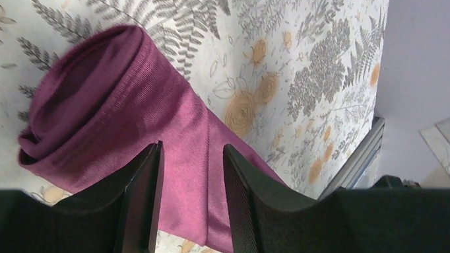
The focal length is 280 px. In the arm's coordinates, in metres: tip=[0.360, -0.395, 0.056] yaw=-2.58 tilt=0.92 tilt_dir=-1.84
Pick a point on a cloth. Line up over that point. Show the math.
Cloth: at (117, 102)
Where the gripper would land: (157, 131)
Error right in the picture ≈ -0.026 m
Error up in the picture ≈ 0.024 m
Picture right, in the arm's axes = (cos(yaw), sin(yaw)) = (cos(-2.58), sin(-2.58)) = (-0.846, -0.533)
Picture up, in the arm's axes = (-sin(yaw), cos(yaw)) = (0.533, -0.846)
Move = error right * picture right + error up * picture up = -0.026 * (-0.846, -0.533) + 0.024 * (0.533, -0.846) = (0.035, -0.006) m
Goal = tip + move = (0.360, -0.395) + (0.035, -0.006) = (0.395, -0.401) m
Length of the move = sqrt(0.035^2 + (-0.006)^2) = 0.036 m
Already lined up (within 0.02 m)? 0.036 >= 0.02, so no
